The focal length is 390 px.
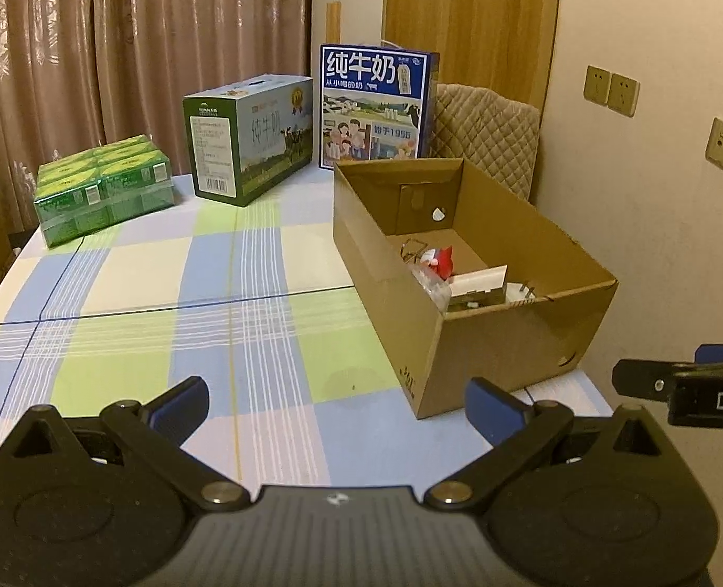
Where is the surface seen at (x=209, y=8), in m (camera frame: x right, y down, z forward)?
(-0.574, -1.110, 1.139)

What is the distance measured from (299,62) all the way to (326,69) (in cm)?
86.7

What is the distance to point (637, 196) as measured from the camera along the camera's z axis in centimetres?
71.9

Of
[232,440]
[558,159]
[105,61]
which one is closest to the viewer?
[232,440]

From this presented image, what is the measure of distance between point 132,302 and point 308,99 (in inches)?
21.92

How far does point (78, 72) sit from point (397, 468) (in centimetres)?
174.5

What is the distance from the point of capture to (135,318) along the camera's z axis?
43.5 cm

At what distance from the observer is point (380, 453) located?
32.8 cm

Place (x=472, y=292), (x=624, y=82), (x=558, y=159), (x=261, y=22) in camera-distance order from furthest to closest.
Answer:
(x=261, y=22), (x=558, y=159), (x=624, y=82), (x=472, y=292)

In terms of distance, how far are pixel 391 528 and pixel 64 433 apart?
0.070m

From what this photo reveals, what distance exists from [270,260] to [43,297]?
14.15 inches

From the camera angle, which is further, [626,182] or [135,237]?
[626,182]

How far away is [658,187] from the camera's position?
0.654 m

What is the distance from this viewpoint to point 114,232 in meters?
0.583

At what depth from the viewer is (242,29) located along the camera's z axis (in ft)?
3.947

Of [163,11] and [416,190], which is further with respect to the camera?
[163,11]

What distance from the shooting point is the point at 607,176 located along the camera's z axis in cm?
79.3

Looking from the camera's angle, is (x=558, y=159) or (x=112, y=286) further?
(x=558, y=159)

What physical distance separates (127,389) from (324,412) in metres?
0.210

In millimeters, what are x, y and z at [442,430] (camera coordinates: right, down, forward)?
(77, 129, 350)

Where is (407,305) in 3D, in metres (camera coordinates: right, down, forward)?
(0.040, 0.010, 0.338)

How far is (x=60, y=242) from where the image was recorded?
545 millimetres

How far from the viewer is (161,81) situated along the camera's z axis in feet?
4.138
